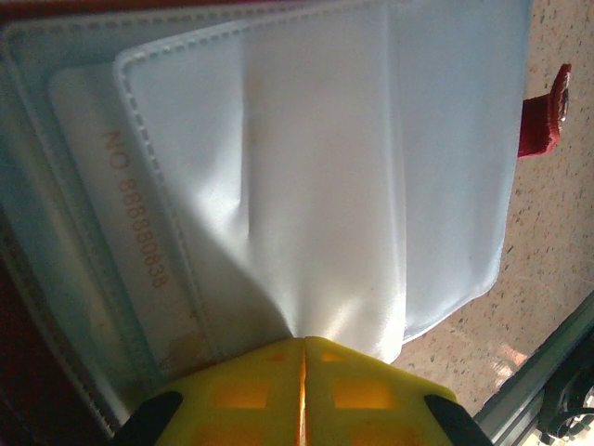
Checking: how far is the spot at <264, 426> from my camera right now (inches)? 2.2 inches
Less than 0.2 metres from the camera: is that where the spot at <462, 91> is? yep
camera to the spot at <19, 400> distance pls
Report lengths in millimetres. 62 millimetres
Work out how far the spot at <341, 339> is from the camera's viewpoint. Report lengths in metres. 0.101 metres
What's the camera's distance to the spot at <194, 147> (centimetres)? 6.2 centimetres
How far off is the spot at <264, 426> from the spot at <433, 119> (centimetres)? 8.8 centimetres
